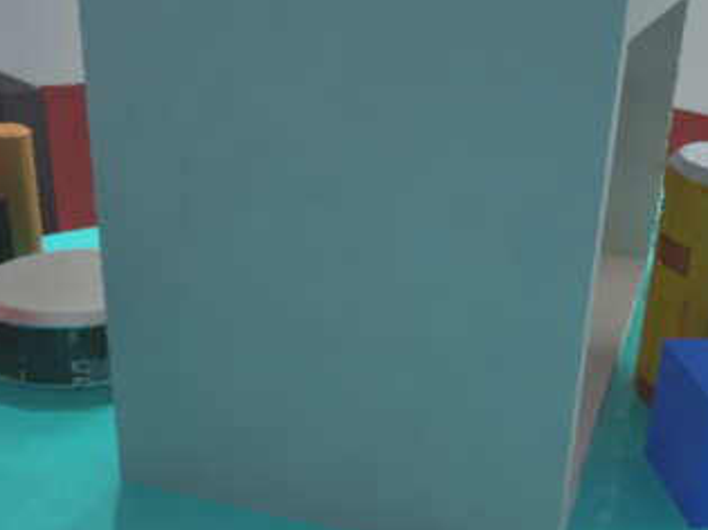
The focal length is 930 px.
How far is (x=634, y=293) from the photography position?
483 millimetres

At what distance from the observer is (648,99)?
50.5 cm

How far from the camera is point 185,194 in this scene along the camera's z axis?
290 millimetres

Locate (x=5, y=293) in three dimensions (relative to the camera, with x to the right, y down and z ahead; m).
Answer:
(-0.140, 0.012, 0.403)

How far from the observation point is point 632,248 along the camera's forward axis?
53.3 cm

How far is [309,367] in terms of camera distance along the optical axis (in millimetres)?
293

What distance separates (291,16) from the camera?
0.849ft

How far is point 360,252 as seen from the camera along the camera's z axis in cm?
27.3

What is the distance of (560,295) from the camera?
0.254 metres

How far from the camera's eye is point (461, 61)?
244 millimetres

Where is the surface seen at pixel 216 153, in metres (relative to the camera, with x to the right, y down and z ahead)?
(-0.039, -0.032, 0.281)

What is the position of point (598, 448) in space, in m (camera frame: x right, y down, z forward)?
(0.097, 0.073, 0.358)
